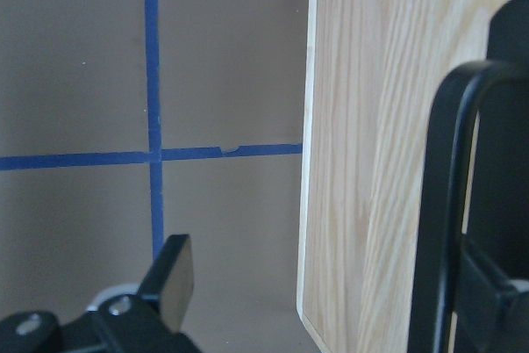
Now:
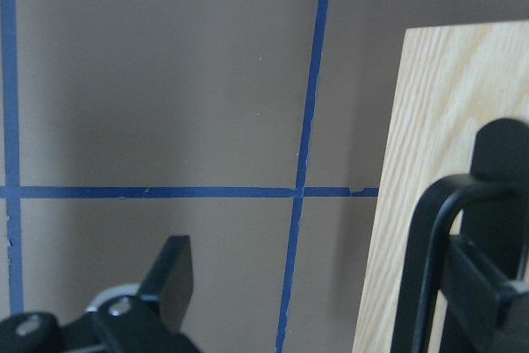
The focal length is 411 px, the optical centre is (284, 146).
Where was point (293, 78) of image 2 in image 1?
[124, 17]
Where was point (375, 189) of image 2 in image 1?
[255, 145]
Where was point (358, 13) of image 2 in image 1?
out of view
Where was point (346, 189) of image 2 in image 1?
[217, 149]
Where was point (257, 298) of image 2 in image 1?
[122, 283]
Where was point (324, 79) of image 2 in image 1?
[166, 17]
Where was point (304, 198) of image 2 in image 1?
[164, 163]
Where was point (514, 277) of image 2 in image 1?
moved
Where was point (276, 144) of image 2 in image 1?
[115, 99]
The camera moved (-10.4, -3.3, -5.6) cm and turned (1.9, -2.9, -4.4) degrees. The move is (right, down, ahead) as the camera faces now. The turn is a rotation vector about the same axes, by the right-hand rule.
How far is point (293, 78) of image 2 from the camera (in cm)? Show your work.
Same point in image 1: (124, 17)
Lens distortion: small
Corrected for the turn = (124, 17) rotated by (-1.9, 2.9, 4.4) degrees = (158, 23)
Shift in x = 158 - 293 = -135 px
Pixels from centre = 158 - 284 = -126 px
Depth = (focal length * move right - pixels from centre * move ahead) / shift = (411 * (-10.4) - (-126) * (-5.6)) / (-135) = (-4274.4 - 705.6) / (-135) = -4980 / (-135) = 36.9 cm
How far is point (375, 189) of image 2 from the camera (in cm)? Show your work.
Same point in image 1: (255, 145)
Lens distortion: small
Corrected for the turn = (255, 145) rotated by (-1.9, 2.9, 4.4) degrees = (275, 157)
Shift in x = 275 - 375 = -100 px
Pixels from centre = 275 - 284 = -9 px
Depth = (focal length * move right - pixels from centre * move ahead) / shift = (411 * (-10.4) - (-9) * (-5.6)) / (-100) = (-4274.4 - 50.4) / (-100) = -4324.8 / (-100) = 43.2 cm
